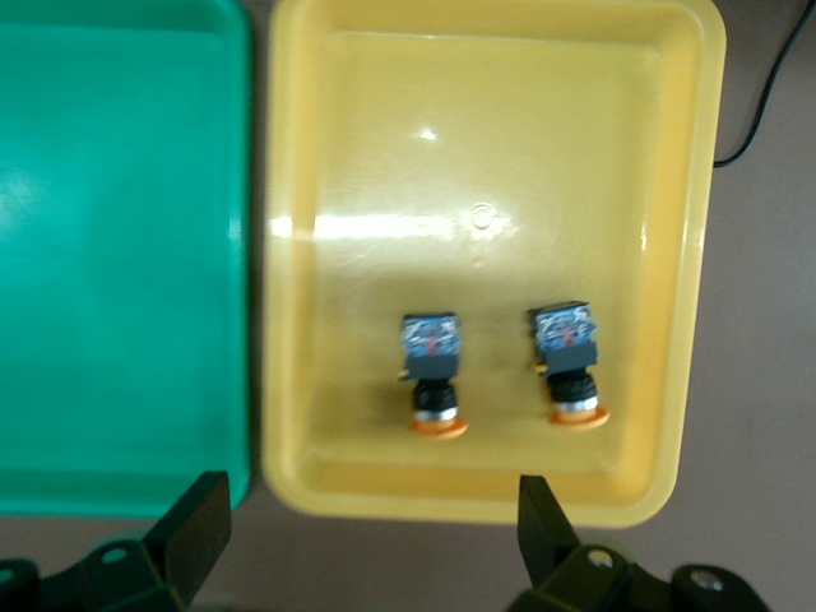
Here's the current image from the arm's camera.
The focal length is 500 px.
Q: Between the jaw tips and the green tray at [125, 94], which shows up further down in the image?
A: the jaw tips
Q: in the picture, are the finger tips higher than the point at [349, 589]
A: yes
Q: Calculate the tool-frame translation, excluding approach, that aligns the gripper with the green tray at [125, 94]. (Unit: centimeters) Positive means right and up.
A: -17.2, 17.9
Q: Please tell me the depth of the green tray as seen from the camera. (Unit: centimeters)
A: 31.6
